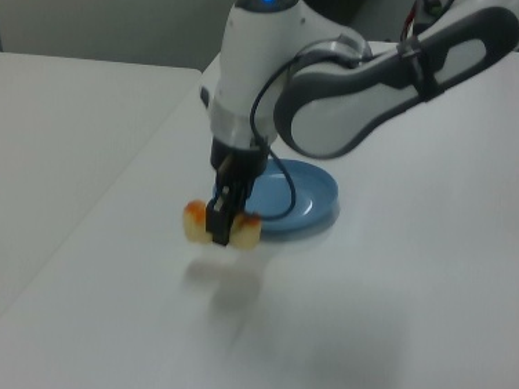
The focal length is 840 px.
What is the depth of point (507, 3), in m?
0.817
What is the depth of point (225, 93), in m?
0.998
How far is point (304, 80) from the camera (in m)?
0.891
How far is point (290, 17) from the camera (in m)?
0.924
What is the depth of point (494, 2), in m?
0.817
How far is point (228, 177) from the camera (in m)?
1.073
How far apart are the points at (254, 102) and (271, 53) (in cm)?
6.8
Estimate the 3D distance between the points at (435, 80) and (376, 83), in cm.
5.9
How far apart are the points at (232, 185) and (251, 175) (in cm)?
2.8
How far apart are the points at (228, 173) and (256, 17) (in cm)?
21.6
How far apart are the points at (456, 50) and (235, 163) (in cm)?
31.6
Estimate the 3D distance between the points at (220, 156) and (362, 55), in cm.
21.8
